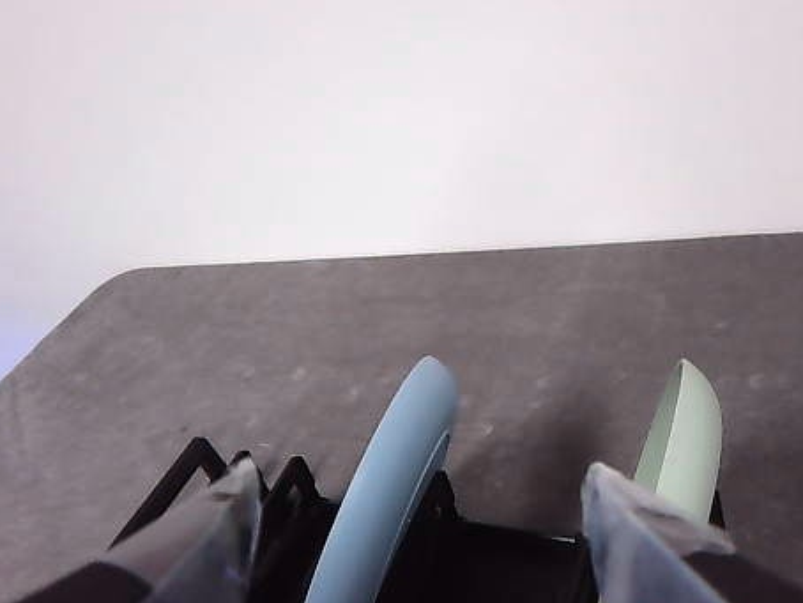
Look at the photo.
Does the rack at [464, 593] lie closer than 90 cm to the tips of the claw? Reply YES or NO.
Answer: YES
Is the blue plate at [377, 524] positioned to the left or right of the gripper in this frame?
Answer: The blue plate at [377, 524]? left.
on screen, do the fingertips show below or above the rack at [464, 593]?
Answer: The fingertips appear above the rack at [464, 593] in the 2D image.
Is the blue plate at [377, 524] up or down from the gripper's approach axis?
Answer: In the gripper's own frame, the vertical direction toward the blue plate at [377, 524] is down.
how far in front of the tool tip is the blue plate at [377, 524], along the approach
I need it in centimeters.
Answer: 22.5 cm forward.
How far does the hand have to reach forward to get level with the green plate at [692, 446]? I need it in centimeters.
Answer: Approx. 19.0 cm.
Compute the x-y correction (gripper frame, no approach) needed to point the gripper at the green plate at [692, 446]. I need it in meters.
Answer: Go 0.117 m to the right and 0.098 m down.
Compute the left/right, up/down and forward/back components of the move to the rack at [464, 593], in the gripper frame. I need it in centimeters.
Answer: In gripper coordinates, the offset from the fingertips to the rack at [464, 593] is 2.8 cm to the right, 28.3 cm down and 32.2 cm forward.
